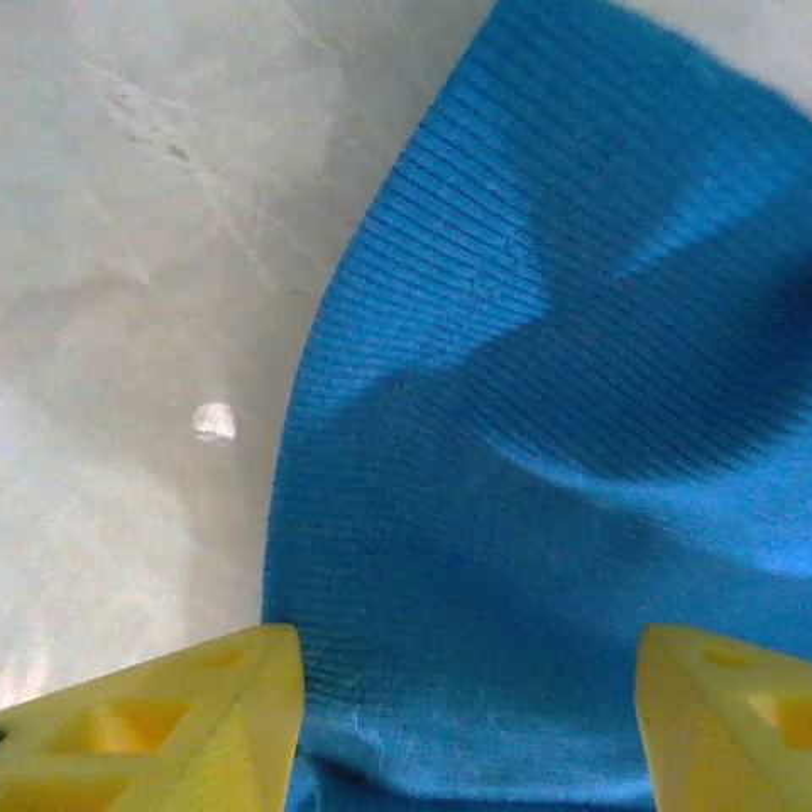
Which direction, up or down in its own view, must the hand go to point right at the cloth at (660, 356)?
Up.
Tell me whether the cloth sits left of the fingers. True or false?
False.
